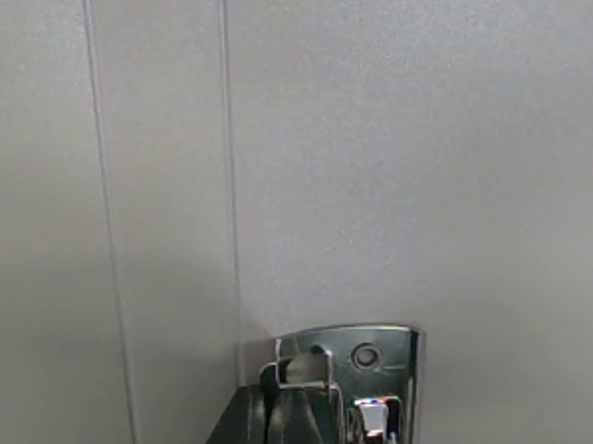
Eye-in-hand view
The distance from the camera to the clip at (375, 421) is 15 cm.
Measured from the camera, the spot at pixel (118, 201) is 13 cm away.
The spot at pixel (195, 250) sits 14 cm from the camera.
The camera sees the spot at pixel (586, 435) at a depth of 17 cm.
